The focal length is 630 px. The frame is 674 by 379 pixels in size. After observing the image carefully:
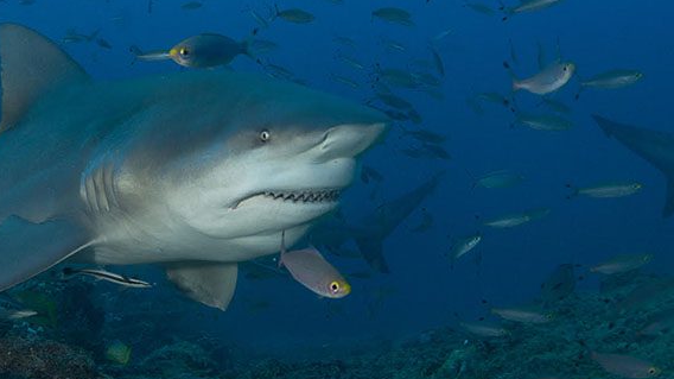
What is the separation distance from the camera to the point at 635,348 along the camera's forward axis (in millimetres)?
7018

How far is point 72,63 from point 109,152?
1.77 m

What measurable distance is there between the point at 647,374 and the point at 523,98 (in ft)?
246

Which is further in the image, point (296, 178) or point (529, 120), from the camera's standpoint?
point (529, 120)

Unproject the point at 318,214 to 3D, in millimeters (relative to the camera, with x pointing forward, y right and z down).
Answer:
(3922, -115, 160)

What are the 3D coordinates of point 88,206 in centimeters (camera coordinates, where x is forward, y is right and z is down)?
(457, -182, 13)

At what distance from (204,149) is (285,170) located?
0.57 metres

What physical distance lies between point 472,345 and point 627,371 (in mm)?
2737

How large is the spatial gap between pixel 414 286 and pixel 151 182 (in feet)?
204

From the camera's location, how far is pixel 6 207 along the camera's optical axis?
4933mm

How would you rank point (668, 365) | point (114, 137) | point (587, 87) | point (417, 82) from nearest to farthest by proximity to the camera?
point (114, 137) → point (668, 365) → point (587, 87) → point (417, 82)

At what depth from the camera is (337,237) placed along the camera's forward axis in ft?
46.0

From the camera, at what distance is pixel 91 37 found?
18.1 meters

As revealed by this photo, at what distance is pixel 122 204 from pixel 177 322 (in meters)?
13.5

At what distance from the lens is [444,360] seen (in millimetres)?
7156

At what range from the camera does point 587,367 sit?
20.6 feet

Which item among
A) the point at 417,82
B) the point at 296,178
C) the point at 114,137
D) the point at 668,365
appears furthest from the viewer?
the point at 417,82

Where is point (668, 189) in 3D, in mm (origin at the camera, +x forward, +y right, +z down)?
(10041, 5280, 13)

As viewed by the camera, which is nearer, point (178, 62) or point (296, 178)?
point (296, 178)

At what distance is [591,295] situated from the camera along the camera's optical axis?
34.2 feet

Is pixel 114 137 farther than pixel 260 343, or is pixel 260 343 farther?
pixel 260 343

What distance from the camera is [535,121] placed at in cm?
1079

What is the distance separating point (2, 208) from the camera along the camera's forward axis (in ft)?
16.2
